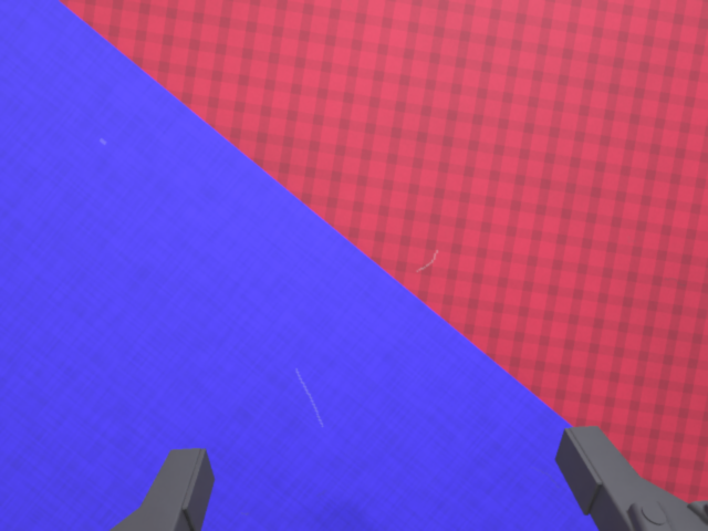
If I'm looking through this camera, how far away is the surface at (x=647, y=29)? 14.7 cm
distance from camera to the surface at (x=320, y=263)? 14.7 cm
In this image, is the surface at (x=3, y=371) over 7 cm away from the camera? yes
Roughly how far is the surface at (x=647, y=29) from the surface at (x=162, y=112) in the actual scene? 17.5 cm
how far away is the surface at (x=337, y=11) from the camera in this shot 14.5 cm
What's the range from the camera to the surface at (x=162, y=112)? 14.4 cm
Does the surface at (x=134, y=434) sit beyond the 30 cm mark from the camera? no
How far does the surface at (x=311, y=427) lie from the point of view of this shot? 14.9 cm
